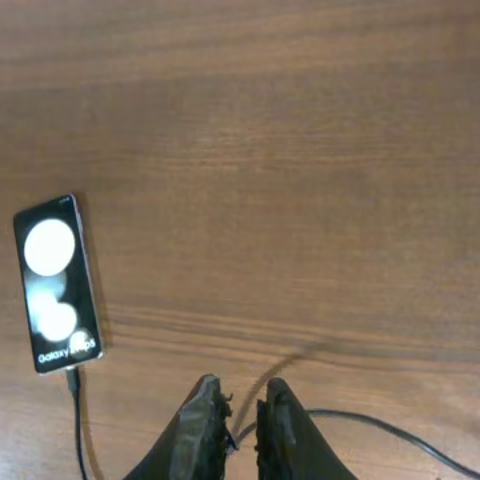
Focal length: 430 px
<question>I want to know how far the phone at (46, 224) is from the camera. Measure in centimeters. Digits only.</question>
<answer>43.2</answer>
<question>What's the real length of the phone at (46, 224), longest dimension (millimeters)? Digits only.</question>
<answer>163</answer>
